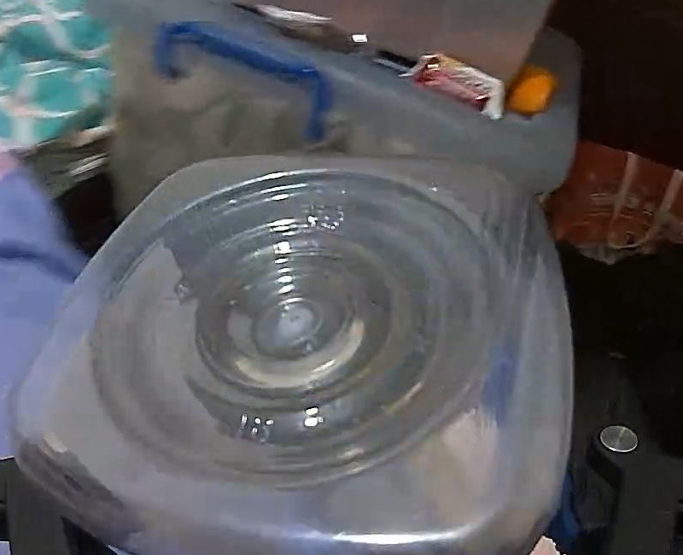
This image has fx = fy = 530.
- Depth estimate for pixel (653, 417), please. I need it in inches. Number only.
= 26
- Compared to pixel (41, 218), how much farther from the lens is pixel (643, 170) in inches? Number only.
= 22
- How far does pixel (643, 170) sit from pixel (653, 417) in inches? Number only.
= 21
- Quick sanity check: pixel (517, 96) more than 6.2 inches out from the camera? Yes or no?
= yes
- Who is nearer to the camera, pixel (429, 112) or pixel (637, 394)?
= pixel (429, 112)
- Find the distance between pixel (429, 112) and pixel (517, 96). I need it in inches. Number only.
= 4
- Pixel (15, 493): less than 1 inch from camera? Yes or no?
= no
